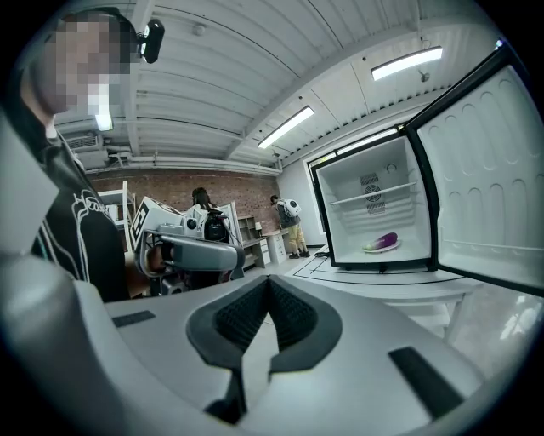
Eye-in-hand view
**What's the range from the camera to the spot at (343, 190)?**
2 ft

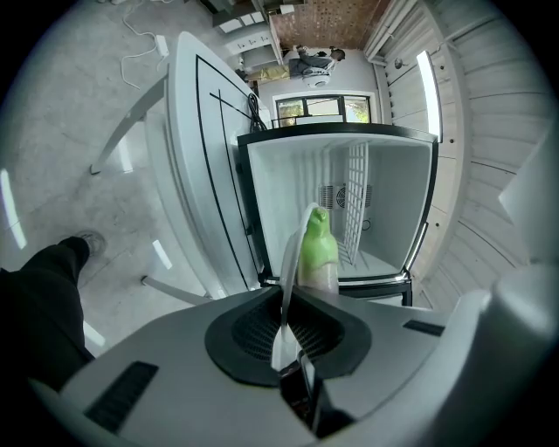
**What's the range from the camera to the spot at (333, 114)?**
8 ft

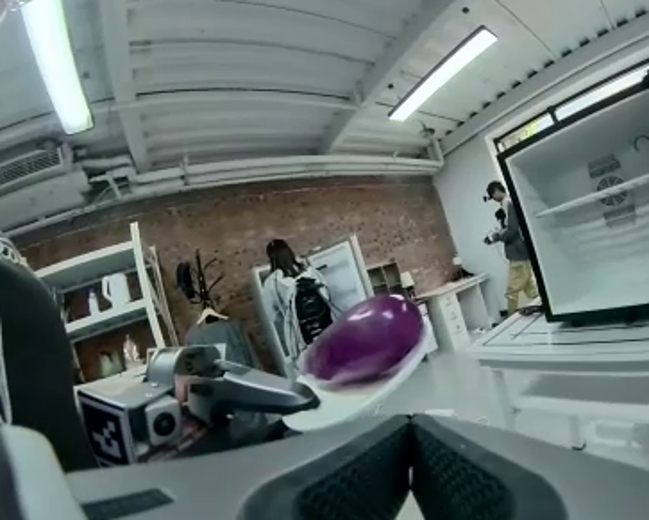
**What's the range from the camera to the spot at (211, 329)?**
7 ft

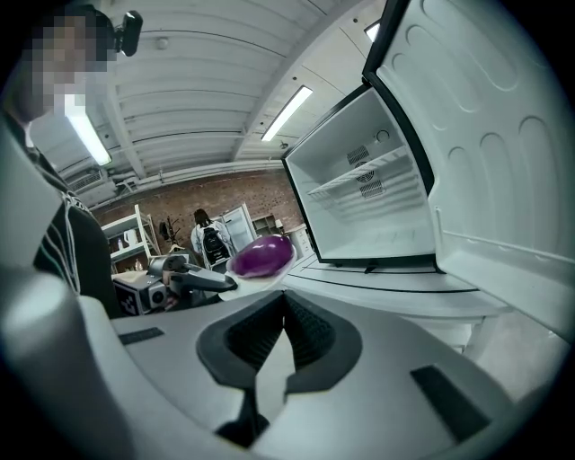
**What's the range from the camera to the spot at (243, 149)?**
9 ft

